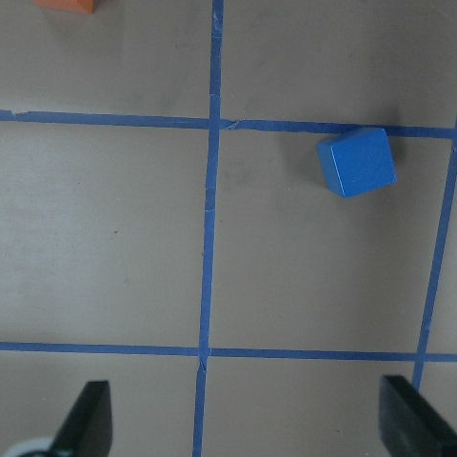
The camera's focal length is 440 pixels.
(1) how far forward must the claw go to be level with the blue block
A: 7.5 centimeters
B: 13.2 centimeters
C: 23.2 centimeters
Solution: C
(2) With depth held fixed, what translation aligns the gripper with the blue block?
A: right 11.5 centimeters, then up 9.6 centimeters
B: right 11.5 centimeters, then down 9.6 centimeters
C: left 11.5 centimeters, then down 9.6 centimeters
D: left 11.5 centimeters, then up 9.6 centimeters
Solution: A
